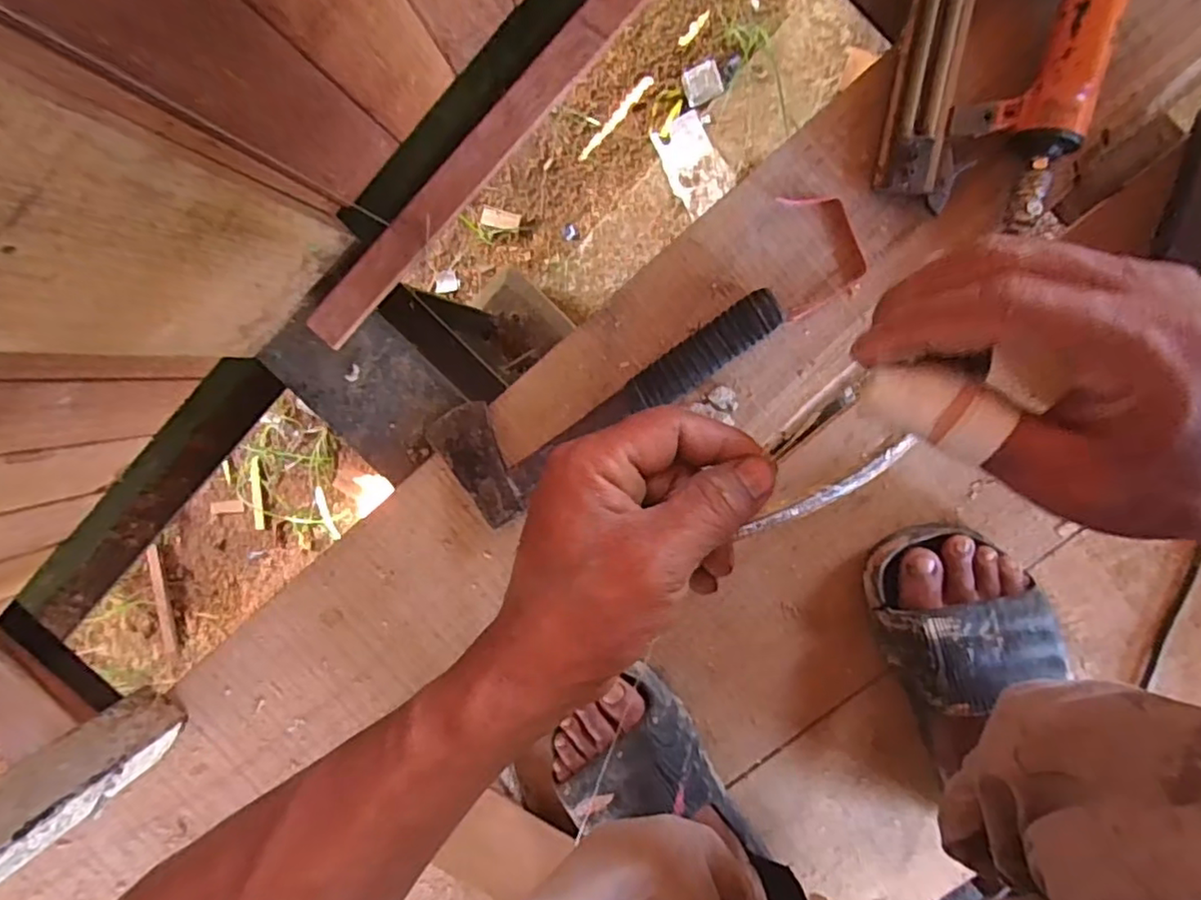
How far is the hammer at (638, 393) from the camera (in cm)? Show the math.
Edges: (474, 502), (770, 289)
Physical span across the view ≈ 28.6 cm
Span in pixels = √((770 - 474)² + (502 - 289)²) = 365 px
Focal length ≈ 620 px
Distance from the camera = focal length · physical span / span in pixels = 620 · 28.6 / 365 = 48.6 cm
